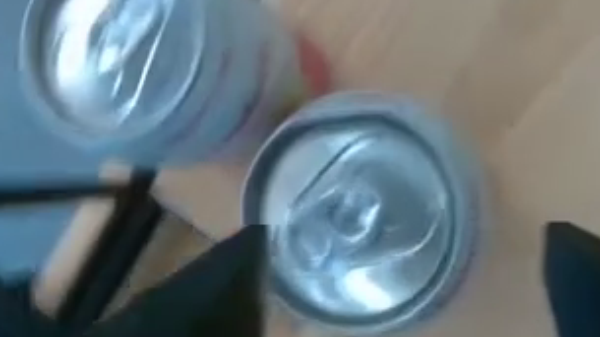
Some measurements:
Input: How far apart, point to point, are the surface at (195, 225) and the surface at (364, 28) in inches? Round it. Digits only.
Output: 5
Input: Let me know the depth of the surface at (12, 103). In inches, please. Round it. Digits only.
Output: 54
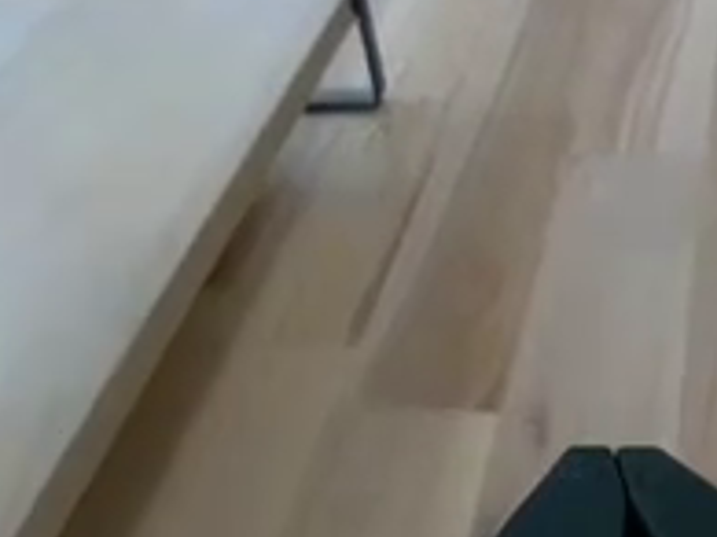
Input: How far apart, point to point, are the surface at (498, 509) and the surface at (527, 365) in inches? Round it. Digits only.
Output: 2
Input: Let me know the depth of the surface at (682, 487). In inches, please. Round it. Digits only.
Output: 4
